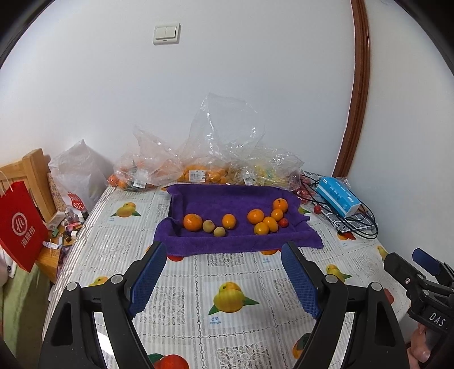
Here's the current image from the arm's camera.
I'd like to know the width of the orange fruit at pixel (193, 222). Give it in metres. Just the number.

0.043

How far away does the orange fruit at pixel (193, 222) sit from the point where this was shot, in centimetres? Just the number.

37.6

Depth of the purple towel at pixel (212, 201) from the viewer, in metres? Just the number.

0.492

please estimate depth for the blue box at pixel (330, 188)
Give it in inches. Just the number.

20.1

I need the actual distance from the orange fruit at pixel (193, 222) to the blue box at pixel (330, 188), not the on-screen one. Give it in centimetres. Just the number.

45.4

